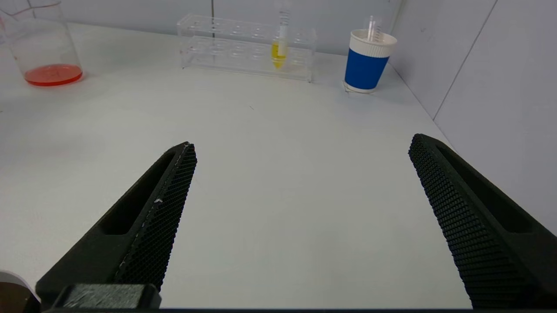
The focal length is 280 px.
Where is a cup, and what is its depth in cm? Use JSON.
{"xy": [370, 52], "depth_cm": 45.5}
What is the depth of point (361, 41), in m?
0.451
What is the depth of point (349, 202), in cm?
29.5
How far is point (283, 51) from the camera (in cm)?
49.3
